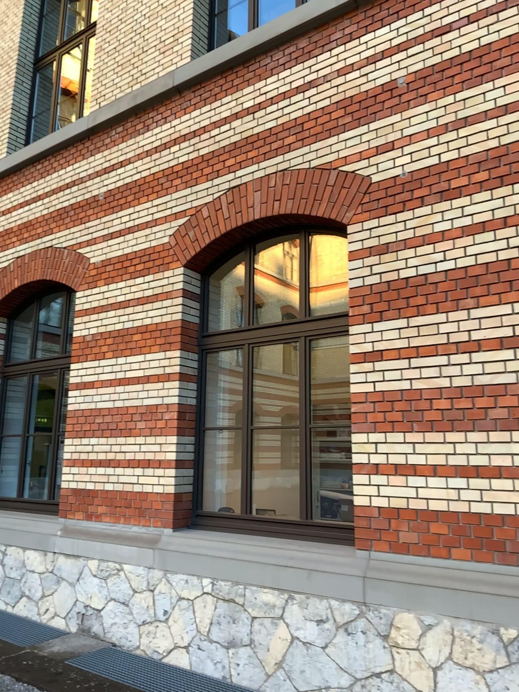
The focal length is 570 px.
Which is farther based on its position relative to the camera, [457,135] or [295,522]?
[295,522]

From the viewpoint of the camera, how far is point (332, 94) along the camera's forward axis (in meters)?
4.69

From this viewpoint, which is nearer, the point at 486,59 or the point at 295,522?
the point at 486,59

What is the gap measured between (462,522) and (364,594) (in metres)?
0.79

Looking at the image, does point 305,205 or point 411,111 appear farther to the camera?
point 305,205

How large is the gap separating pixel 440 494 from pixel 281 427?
60.2 inches

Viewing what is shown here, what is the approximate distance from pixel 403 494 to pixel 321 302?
1680 mm

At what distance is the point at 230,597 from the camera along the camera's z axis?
14.1 feet

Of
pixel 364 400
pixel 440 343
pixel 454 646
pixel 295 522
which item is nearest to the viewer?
pixel 454 646

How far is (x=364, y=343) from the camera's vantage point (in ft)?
13.4

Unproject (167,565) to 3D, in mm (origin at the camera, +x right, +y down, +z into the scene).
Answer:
(-735, 1832, 4648)

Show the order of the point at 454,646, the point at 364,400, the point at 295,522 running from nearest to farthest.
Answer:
the point at 454,646, the point at 364,400, the point at 295,522

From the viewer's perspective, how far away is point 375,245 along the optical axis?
4.20 m

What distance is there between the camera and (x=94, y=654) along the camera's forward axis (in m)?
4.46

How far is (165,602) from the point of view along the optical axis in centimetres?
458

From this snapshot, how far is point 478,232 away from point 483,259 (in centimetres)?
19

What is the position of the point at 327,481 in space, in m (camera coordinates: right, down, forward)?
(0.53, 1.10, 4.43)

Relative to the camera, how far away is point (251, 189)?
16.3 ft

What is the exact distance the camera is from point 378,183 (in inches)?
168

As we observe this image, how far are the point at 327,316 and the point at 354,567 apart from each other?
191 centimetres

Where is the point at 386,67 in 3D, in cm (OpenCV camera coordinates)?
(99, -209, 443)

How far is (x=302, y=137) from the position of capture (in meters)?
4.78

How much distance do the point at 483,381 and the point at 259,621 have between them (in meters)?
2.31
